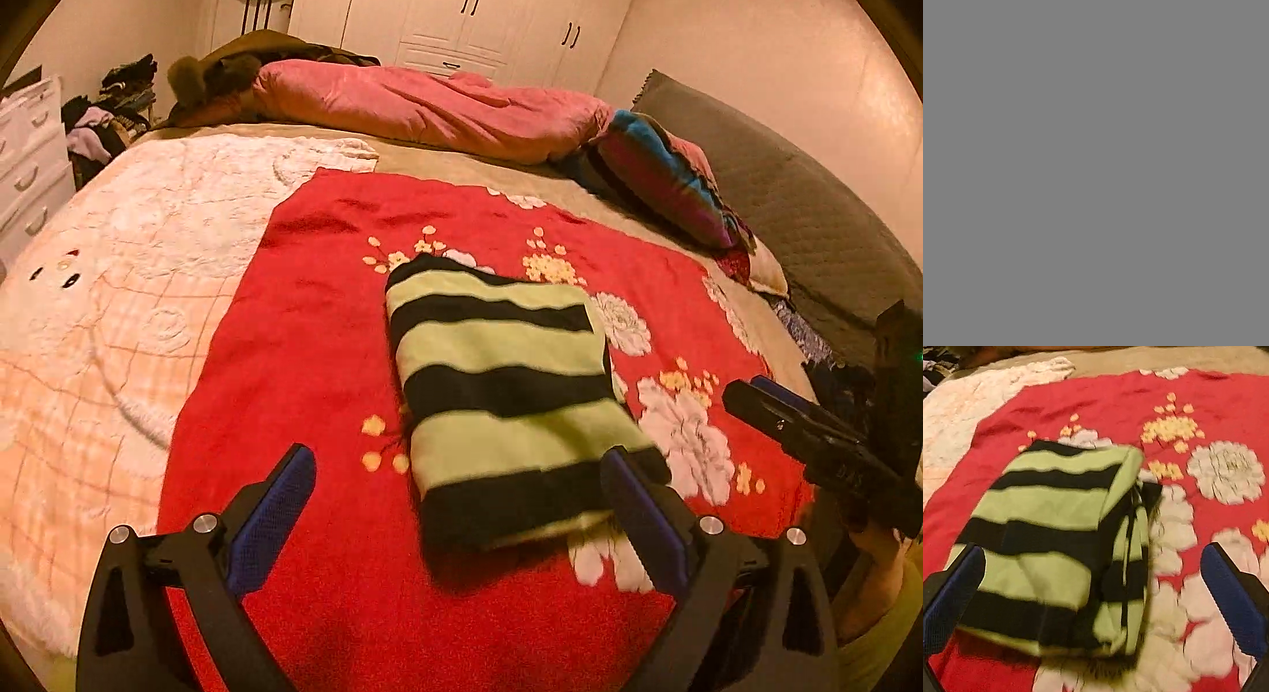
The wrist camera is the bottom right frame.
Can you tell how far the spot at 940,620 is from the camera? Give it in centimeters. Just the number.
7.3

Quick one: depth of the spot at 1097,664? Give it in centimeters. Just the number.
21.7

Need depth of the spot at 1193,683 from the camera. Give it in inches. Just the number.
7.2

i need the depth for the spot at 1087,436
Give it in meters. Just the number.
0.424

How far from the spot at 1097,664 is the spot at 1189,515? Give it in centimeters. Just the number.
18.8

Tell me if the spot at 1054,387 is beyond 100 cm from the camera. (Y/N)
N

